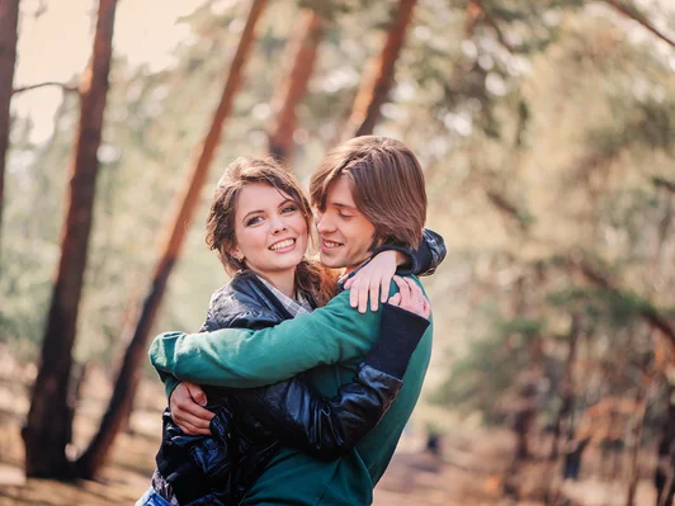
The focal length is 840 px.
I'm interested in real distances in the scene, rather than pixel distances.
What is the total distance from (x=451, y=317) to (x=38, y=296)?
1617 cm

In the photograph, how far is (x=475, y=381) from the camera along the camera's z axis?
18.1 metres

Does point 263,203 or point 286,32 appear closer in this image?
point 263,203

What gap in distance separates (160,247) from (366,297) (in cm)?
940

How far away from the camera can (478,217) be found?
15.3 metres

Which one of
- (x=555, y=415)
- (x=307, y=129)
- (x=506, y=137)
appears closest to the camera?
(x=506, y=137)

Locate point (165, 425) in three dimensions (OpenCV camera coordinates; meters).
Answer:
(-0.61, 0.61, 2.96)

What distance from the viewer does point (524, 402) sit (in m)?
22.1

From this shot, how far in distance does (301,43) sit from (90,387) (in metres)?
28.3

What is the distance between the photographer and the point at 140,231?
20.6m

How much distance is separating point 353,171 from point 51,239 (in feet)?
55.5

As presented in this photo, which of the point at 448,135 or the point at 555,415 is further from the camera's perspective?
the point at 555,415

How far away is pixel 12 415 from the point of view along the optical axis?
18.9 meters

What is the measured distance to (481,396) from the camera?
59.6 feet

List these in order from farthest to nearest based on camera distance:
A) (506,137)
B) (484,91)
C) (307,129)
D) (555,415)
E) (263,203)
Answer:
(555,415)
(307,129)
(506,137)
(484,91)
(263,203)

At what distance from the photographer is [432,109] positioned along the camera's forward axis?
1266 centimetres

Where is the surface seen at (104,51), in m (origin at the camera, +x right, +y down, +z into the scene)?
(-2.73, -2.36, 9.81)

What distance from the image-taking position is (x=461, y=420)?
18.6m

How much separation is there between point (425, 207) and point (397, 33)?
27.2ft

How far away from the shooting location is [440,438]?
134 feet

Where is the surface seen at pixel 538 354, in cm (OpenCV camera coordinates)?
(453, 229, 1902)

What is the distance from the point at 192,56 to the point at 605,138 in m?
8.05
